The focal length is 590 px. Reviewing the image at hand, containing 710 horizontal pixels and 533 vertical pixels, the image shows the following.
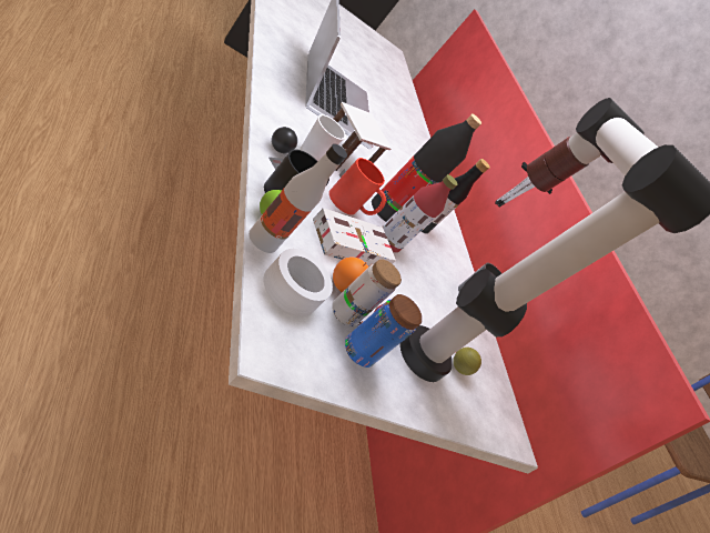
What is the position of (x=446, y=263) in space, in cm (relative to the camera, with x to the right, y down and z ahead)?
(22.9, -0.7, 147.1)

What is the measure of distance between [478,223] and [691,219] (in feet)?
3.333

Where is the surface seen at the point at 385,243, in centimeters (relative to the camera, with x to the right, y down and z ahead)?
(6.5, -4.8, 126.0)

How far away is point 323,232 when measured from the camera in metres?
1.172

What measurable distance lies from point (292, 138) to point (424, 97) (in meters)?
1.258

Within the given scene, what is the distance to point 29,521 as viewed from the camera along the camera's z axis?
1.144 metres

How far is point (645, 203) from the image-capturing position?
2.645ft

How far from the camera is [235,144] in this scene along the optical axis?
7.865ft

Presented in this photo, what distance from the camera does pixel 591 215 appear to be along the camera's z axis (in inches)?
34.71

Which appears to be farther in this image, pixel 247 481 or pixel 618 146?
pixel 247 481

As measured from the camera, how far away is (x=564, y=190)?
5.138 feet

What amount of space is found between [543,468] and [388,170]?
0.832 metres

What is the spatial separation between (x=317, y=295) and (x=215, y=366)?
773 millimetres

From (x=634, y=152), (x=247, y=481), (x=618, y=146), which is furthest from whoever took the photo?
(x=247, y=481)

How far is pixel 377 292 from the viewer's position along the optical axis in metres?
1.001

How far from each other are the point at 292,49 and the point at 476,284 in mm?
1001

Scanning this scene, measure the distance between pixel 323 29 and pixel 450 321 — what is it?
95.2 cm

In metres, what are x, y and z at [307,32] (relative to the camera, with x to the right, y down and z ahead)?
(-0.147, -0.728, 1.846)

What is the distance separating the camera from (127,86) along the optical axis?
218.2 centimetres

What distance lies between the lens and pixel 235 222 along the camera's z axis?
2092 mm

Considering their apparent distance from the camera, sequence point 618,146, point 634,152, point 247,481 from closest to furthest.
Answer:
point 634,152
point 618,146
point 247,481
